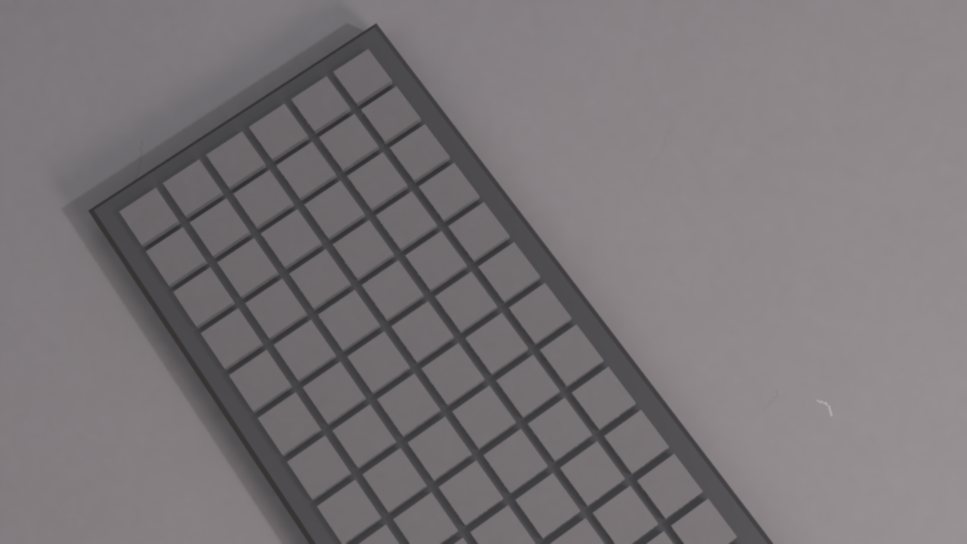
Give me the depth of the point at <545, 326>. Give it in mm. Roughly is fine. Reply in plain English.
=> Roughly 519 millimeters.
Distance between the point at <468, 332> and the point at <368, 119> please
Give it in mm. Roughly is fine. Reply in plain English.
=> I get 90 millimeters.
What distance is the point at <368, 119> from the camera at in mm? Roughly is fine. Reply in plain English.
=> 545 millimeters.
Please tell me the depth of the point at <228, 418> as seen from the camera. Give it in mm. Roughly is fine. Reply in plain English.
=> Approximately 518 millimeters.
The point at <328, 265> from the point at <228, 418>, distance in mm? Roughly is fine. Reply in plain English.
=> I'd say 65 millimeters.
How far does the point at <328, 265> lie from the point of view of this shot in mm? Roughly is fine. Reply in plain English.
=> 529 millimeters from the camera.
